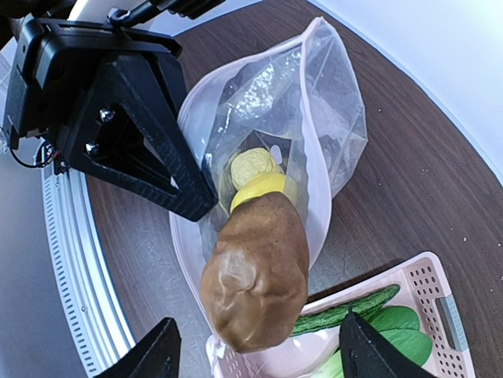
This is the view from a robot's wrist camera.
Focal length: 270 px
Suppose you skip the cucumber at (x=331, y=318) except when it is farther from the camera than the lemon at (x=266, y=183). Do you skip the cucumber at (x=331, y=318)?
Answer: no
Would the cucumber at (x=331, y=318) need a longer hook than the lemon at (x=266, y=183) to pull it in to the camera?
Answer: yes
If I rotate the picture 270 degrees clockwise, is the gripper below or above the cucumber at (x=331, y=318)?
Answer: below
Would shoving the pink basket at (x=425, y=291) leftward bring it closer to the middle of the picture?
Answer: yes
